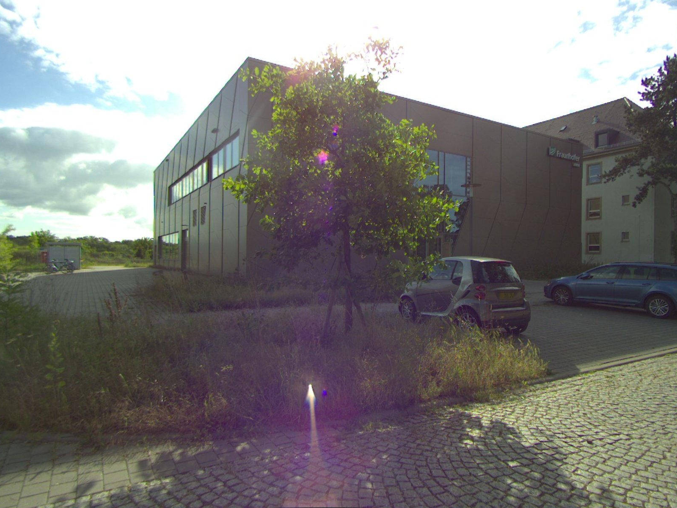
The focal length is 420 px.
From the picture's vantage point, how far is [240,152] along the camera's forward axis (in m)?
6.40

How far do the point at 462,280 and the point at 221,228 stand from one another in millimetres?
16510

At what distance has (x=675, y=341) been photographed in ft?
26.6

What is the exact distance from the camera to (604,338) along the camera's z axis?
27.1 feet

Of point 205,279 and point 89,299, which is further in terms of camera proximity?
point 205,279

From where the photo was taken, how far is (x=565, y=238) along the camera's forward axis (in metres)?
32.5

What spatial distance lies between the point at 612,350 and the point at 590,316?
4.24 metres

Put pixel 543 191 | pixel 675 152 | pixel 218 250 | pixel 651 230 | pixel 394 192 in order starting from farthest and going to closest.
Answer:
1. pixel 651 230
2. pixel 675 152
3. pixel 543 191
4. pixel 218 250
5. pixel 394 192

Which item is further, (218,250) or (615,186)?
(615,186)

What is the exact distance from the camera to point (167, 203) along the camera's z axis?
35954mm

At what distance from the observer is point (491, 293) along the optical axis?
8212mm

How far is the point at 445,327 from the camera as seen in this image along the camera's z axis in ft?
23.3

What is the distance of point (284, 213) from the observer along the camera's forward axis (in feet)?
22.3

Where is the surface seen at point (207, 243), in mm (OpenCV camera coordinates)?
(-7827, -592, 24484)

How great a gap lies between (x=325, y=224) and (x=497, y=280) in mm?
4087

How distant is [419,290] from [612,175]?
42.6m

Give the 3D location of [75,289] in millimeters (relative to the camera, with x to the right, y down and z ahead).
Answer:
(-9063, 1170, 14076)

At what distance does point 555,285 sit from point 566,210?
72.1 feet

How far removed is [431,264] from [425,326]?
5.23 feet

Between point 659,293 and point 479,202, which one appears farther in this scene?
point 479,202

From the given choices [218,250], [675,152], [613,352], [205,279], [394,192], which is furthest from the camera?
[675,152]

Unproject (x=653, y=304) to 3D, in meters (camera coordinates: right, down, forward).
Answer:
(8.70, 1.34, 11.82)

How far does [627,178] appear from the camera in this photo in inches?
1623
